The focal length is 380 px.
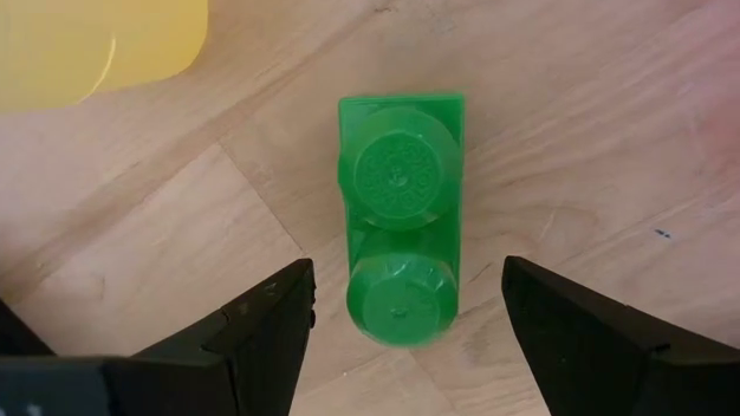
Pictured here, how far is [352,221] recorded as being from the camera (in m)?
0.092

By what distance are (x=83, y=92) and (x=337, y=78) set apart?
0.060 meters

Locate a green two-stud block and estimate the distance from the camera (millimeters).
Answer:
(401, 219), 81 millimeters

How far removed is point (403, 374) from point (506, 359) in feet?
0.120

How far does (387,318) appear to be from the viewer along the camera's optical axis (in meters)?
0.089

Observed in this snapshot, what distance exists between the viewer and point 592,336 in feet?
0.219

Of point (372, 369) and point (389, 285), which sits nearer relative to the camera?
point (389, 285)

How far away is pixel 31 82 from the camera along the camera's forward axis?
0.061 m

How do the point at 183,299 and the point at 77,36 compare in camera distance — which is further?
the point at 183,299

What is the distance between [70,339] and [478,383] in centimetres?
15.8

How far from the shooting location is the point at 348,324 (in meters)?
0.134

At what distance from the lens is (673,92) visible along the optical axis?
0.334 ft

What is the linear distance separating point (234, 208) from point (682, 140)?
134mm

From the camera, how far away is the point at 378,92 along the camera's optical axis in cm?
10.9

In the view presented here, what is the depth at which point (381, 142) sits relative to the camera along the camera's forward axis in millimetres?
77

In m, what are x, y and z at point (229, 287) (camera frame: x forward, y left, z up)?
(0.134, 0.049, -0.028)

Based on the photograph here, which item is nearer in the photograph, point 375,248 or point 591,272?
point 375,248

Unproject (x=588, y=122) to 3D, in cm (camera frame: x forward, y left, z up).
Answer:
(10.6, -6.1, 2.4)
